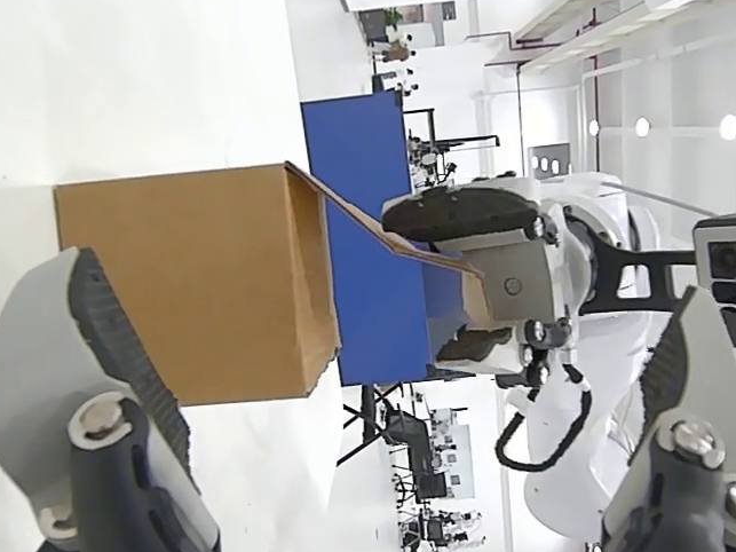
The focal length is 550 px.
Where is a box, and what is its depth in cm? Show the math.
Position in the image: (214, 262)
Edge pixels: (262, 167), (283, 397)
Size in pixels = sqrt((283 - 262)^2 + (397 - 167)^2) = 231 px
Actual size ≈ 7.8 cm
Depth = focal length * actual size / size in pixels = 550 * 7.8 / 231 = 18.6 cm
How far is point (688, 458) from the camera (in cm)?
8.3
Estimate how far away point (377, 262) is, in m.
1.130
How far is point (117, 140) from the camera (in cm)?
23.1
